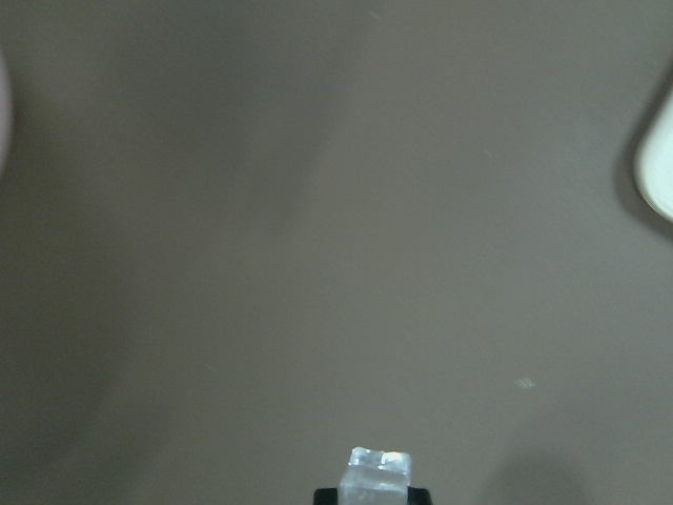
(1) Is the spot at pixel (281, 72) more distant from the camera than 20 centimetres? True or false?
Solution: True
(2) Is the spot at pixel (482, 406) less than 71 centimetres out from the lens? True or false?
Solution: True
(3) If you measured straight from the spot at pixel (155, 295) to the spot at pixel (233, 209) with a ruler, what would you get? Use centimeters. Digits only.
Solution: 6.8
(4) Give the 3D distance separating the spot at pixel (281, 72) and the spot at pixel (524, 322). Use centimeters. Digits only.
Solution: 21.6
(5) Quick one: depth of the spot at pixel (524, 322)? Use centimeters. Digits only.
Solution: 30.9
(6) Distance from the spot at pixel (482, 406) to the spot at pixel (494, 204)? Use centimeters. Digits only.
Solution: 12.7
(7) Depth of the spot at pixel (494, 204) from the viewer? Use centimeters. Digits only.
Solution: 30.6
